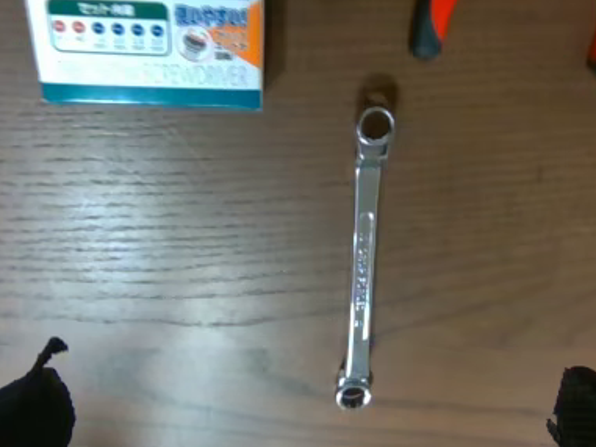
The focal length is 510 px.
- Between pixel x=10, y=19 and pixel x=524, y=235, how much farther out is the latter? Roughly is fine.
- Roughly 5 cm.
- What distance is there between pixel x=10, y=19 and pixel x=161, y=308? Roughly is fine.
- Somewhere around 14 cm.
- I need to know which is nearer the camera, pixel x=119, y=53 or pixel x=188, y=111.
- The nearer one is pixel x=119, y=53.
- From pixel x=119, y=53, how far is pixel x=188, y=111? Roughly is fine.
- About 4 cm.
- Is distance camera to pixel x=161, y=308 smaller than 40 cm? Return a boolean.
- true
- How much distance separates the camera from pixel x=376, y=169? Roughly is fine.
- Pixel x=376, y=169 sits about 21 cm away.
